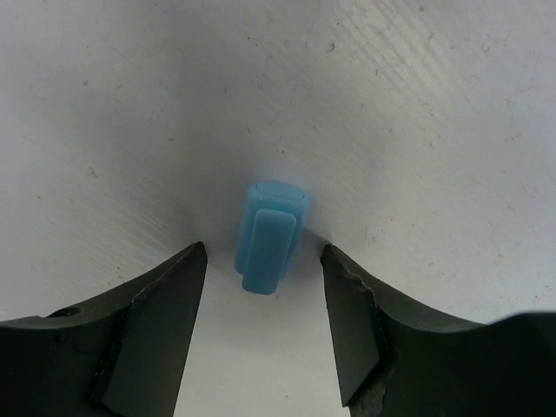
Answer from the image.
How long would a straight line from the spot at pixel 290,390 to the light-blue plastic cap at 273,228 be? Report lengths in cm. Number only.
13.4

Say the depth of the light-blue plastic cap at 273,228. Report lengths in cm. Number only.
12.3

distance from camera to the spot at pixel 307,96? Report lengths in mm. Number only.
114

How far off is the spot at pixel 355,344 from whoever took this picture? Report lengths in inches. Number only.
3.6

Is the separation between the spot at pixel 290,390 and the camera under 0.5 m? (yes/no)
yes

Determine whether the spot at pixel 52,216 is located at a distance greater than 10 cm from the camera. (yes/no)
yes

